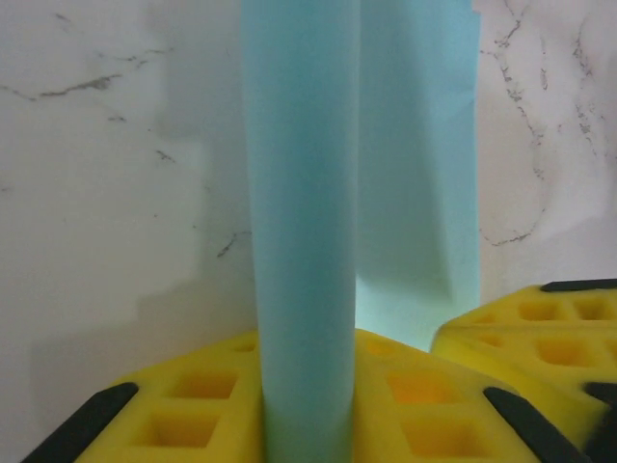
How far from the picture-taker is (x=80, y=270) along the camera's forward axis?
7.0 centimetres

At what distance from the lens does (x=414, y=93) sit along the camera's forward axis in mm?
95

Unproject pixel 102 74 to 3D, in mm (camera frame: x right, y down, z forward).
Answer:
(-36, -27, 65)

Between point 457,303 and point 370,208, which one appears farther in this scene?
point 457,303

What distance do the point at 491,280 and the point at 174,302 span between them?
101 mm

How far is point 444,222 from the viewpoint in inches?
4.31

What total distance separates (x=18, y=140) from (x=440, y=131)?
9.3 cm

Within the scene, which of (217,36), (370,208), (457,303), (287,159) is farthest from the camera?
(457,303)

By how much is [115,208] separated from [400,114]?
0.069m

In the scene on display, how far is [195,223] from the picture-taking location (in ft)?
0.255

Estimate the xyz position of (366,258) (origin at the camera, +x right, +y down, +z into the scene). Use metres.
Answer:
(0.016, 0.008, 0.099)

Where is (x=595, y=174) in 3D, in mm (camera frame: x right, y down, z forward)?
(109, -21, 141)

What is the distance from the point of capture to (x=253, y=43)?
1.95 inches

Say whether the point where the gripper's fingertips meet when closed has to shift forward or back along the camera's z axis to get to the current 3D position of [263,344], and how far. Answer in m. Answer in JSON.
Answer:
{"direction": "back", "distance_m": 0.033}

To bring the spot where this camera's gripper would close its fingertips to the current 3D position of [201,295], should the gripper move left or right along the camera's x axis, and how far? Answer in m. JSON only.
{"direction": "left", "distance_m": 0.024}

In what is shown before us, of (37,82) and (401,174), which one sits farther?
(401,174)

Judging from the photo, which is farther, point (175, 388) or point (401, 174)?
point (401, 174)

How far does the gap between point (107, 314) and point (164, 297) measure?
0.011m

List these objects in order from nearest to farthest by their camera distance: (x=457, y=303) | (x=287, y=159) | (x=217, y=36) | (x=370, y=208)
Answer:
(x=287, y=159) < (x=217, y=36) < (x=370, y=208) < (x=457, y=303)

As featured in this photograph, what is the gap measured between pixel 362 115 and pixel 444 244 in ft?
0.155

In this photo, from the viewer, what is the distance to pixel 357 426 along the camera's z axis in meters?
0.064

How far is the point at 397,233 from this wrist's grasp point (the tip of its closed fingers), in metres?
0.038

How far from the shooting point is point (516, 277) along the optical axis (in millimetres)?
132

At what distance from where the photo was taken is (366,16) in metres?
0.085

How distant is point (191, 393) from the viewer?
0.071 m

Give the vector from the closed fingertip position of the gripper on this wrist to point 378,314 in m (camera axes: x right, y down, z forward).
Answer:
(0.019, -0.006, 0.010)

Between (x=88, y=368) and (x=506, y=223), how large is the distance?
12.3 cm
